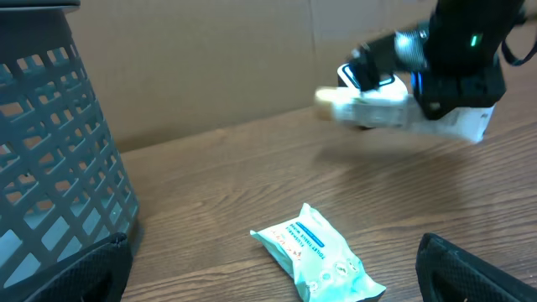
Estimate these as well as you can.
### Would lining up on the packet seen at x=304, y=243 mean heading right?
Yes.

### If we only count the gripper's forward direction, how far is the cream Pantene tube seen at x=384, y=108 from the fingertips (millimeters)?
257 millimeters.

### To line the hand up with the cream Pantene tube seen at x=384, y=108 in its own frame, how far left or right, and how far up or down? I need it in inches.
5.6 inches right, then 1.1 inches down.

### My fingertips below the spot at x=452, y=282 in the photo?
No.

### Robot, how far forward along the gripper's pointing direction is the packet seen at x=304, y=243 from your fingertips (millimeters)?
125 millimeters.

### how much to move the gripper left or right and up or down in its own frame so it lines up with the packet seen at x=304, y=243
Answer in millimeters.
34 millimeters right, then 121 millimeters down.

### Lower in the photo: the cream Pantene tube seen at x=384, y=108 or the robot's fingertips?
The robot's fingertips.

